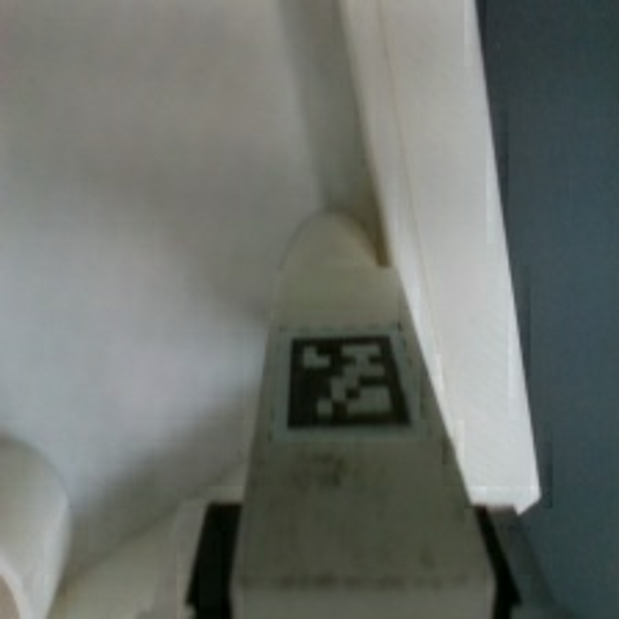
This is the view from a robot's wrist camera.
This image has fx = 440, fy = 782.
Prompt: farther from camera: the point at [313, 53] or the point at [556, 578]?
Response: The point at [556, 578] is the more distant one.

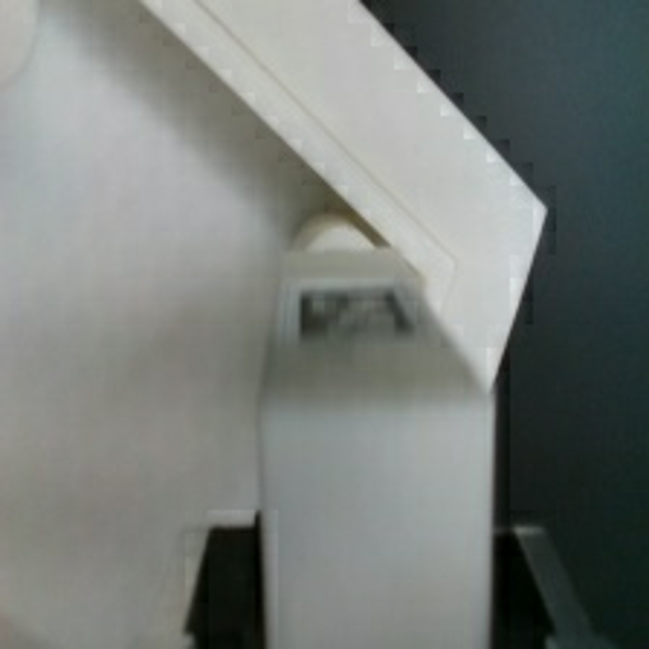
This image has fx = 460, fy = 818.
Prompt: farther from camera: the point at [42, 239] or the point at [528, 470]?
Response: The point at [528, 470] is the more distant one.

